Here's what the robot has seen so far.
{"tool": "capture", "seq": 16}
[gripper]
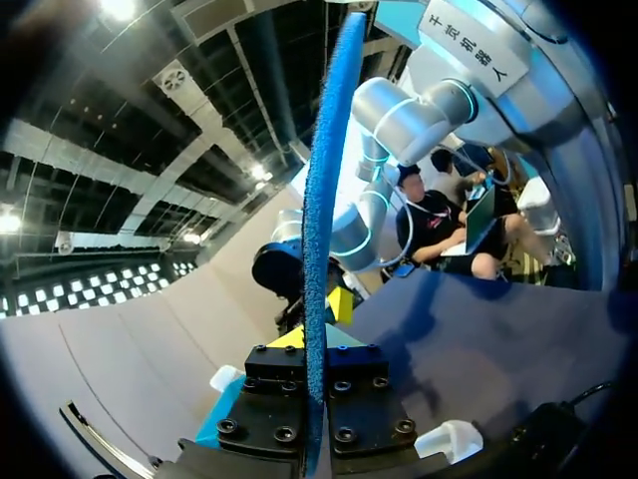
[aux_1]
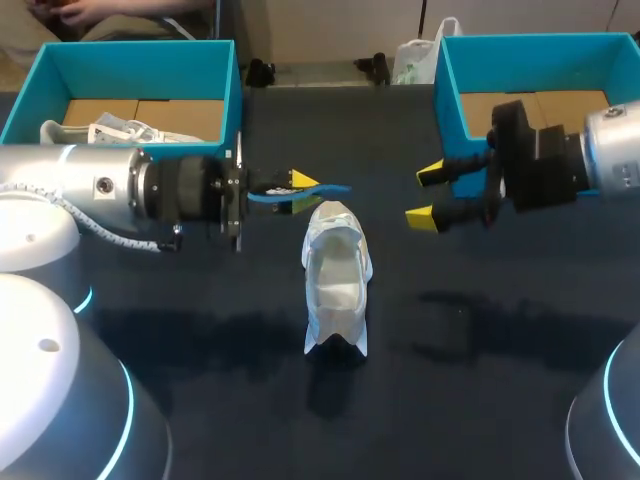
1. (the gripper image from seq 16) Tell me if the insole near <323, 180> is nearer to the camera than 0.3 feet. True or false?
true
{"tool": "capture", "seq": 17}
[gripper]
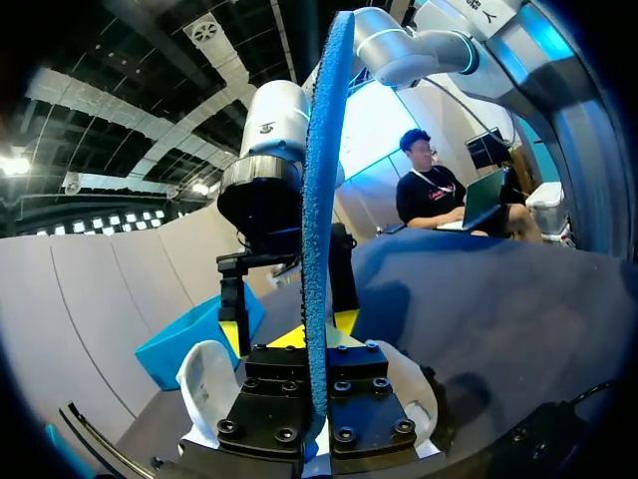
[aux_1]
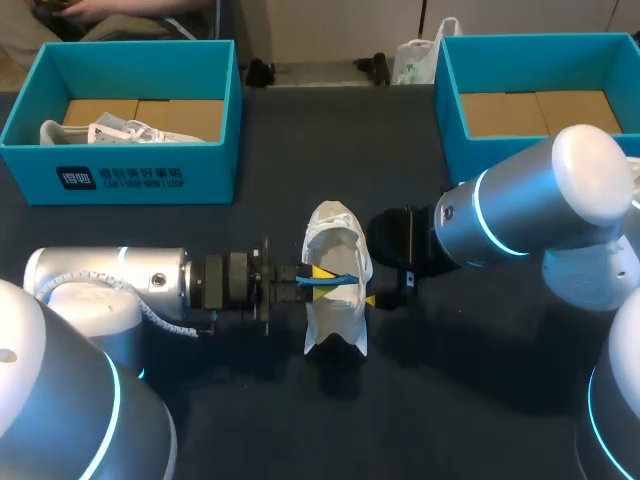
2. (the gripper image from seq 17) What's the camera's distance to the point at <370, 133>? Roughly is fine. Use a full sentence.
The distance from the camera to the point at <370, 133> comes out to 5 feet.
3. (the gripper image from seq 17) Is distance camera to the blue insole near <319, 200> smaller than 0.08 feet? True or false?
false
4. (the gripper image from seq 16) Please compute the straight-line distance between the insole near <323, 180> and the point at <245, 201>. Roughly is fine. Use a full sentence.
From the insole near <323, 180> to the point at <245, 201> it is 27 feet.
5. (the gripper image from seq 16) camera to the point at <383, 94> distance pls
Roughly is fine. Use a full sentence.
The range from the camera to the point at <383, 94> is 1 foot.
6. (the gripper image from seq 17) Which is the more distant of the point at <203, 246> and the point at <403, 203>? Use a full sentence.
Of the point at <203, 246> and the point at <403, 203>, the more remote from the camera is the point at <203, 246>.
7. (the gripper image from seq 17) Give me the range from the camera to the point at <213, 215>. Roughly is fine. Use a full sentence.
By my estimate, the point at <213, 215> is 8 feet from the camera.
